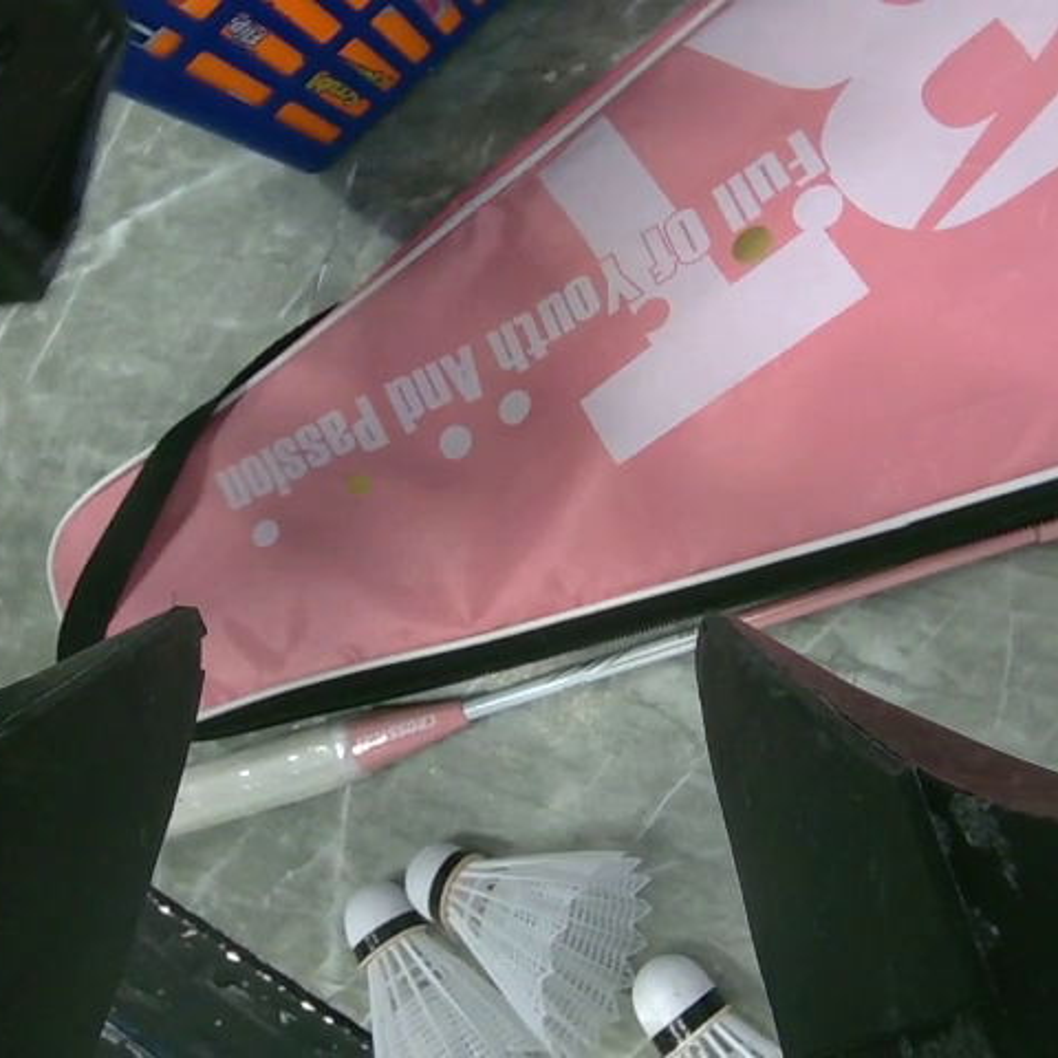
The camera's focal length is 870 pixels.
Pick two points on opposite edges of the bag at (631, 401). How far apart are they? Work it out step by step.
True size ≈ 16.4 cm
Endpoints: (558, 119), (688, 619)
Size in pixels = √((688 - 558)² + (619 - 119)²) = 517 px
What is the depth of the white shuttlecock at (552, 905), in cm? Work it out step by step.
True size ≈ 5.2 cm
Endpoints: (486, 969), (608, 854)
Size in pixels = √((608 - 486)² + (969 - 854)²) = 168 px
Distance from the camera = focal length × true size / size in pixels = 870 × 5.2 / 168 = 26.9 cm
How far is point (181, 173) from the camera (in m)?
0.372
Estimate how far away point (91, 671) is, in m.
0.111
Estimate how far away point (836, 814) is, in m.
0.091
